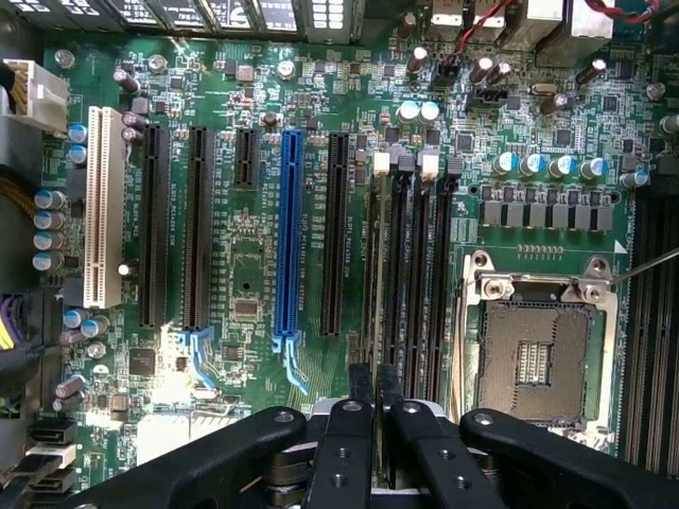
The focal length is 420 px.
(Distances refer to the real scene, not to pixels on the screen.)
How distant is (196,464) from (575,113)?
20.5 centimetres

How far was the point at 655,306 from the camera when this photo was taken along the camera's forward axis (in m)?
0.194

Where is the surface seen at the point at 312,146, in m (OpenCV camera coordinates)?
(-0.012, -0.051, 0.189)

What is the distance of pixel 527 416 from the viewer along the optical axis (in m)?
0.194

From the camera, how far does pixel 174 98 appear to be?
18.7cm

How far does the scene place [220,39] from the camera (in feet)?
0.611

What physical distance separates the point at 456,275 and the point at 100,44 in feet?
0.629

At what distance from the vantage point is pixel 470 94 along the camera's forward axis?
0.603 ft

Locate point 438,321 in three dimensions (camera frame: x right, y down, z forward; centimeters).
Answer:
(4.6, 2.8, 19.1)

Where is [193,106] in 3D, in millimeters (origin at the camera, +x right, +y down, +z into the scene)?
(-65, -69, 187)

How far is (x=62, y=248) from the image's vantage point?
18.7 centimetres

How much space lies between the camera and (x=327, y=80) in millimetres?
188

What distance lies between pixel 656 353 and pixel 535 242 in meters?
0.077

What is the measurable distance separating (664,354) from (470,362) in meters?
0.092

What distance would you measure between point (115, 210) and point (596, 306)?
0.730ft

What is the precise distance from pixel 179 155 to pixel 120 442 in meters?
0.136

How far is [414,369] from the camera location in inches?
7.56

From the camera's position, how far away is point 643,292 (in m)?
0.192
